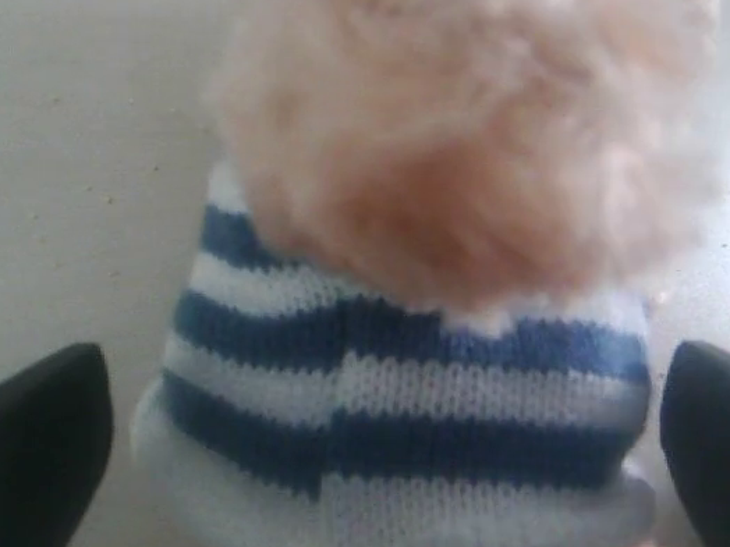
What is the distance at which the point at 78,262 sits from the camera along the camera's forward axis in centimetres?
18.4

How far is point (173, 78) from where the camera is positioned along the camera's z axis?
213 mm

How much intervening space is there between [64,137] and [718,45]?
0.306 metres

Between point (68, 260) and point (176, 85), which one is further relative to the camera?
point (176, 85)

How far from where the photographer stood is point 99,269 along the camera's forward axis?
185mm

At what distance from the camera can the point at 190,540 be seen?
0.558 feet

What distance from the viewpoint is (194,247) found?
0.644ft

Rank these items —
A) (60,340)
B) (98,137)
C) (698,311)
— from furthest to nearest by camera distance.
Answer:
(698,311), (98,137), (60,340)

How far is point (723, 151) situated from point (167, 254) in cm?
25.0

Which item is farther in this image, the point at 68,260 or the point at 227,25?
the point at 227,25

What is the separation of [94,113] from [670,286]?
21.5 centimetres

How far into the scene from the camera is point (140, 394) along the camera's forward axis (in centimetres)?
17.7

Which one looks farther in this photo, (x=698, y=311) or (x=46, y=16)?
(x=698, y=311)

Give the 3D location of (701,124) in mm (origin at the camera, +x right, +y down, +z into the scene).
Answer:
(152, -67, 303)

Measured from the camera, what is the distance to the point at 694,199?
0.279 meters

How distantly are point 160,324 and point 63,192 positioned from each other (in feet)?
0.147

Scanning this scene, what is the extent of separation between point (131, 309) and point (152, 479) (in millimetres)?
43

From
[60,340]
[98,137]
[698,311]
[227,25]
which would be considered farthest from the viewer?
[698,311]

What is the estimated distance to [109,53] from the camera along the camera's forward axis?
0.209 m

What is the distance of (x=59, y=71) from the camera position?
201 mm

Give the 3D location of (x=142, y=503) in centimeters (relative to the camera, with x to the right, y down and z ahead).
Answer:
(-5.2, 5.4, 16.9)

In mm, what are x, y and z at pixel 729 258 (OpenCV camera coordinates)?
(153, -6, 285)

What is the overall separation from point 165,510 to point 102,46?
0.135 meters
